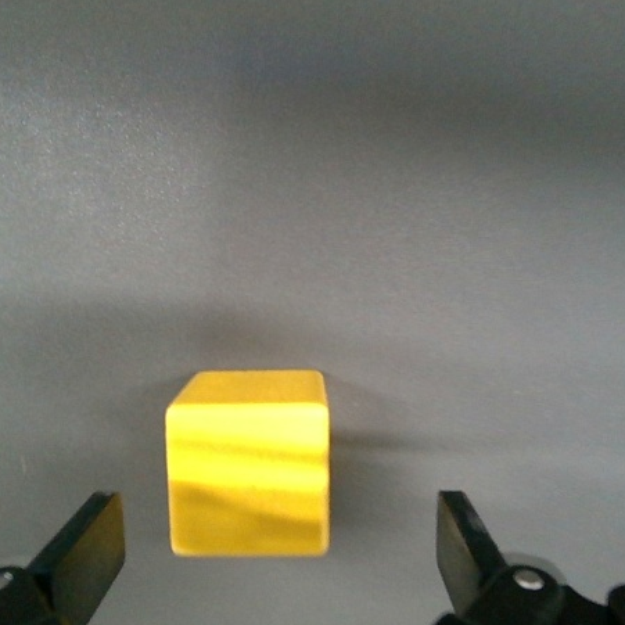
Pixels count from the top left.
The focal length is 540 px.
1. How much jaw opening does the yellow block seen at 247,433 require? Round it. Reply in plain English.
In reality, the yellow block seen at 247,433 is 0.05 meters wide.
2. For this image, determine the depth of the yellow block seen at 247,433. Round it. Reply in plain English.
Along the camera's viewing axis, the yellow block seen at 247,433 is 0.16 meters out.
